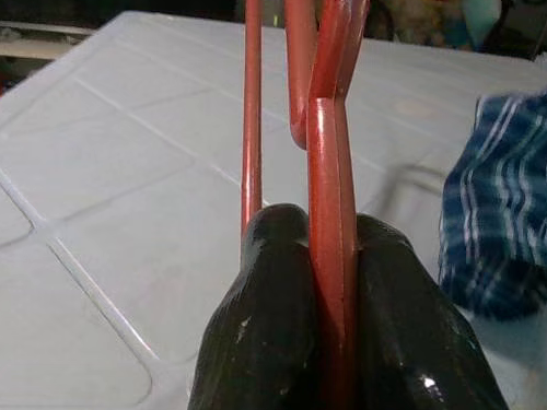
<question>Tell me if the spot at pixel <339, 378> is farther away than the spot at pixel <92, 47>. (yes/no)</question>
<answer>No</answer>
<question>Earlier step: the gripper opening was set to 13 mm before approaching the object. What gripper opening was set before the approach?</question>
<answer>The gripper opening was set to 13 mm.</answer>
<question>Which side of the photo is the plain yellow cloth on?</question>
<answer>The cloth is on the right side, but it is blue plaid rather than plain yellow.</answer>
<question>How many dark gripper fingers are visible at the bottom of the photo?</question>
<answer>There are two dark gripper fingers.</answer>
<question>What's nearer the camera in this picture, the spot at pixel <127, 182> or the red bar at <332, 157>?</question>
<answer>The red bar at <332, 157></answer>
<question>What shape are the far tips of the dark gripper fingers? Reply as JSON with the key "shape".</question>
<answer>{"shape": "rounded"}</answer>
